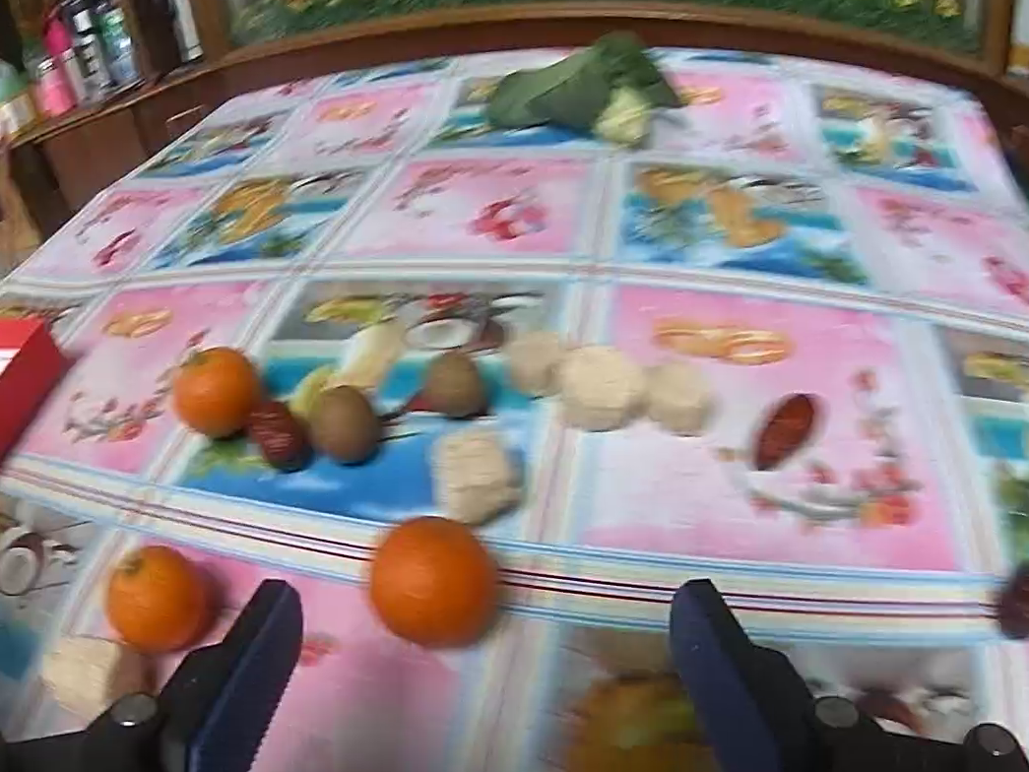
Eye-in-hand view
- Determine whether the orange near x=432, y=573 is wider than 2 inches. (yes/no)
- no
- Could you estimate how far the orange near x=432, y=573 is from the camera (inches)?
- I'd say 5.4 inches.
